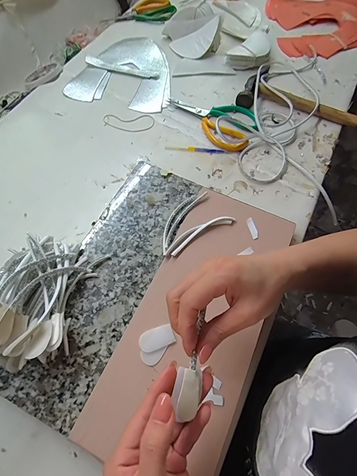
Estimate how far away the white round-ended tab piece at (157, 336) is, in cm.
34.3
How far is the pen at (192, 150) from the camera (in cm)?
51.0
